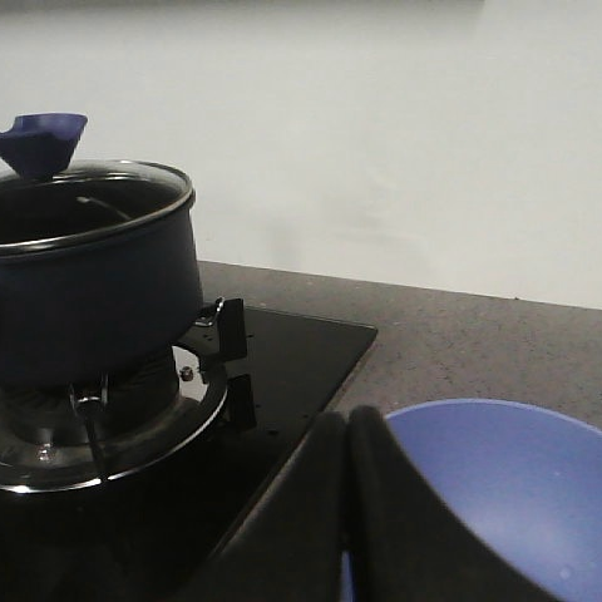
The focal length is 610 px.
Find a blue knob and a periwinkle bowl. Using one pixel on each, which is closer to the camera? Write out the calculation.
Blue knob: at (31, 141), depth: about 35.7 cm
Periwinkle bowl: at (547, 508), depth: about 30.2 cm
Depths: 30.2 < 35.7
Closer to the camera: periwinkle bowl
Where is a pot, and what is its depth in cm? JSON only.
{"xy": [64, 295], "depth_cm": 32.5}
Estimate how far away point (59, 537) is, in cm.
32.8
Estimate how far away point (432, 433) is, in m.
0.314
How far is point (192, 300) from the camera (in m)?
0.397
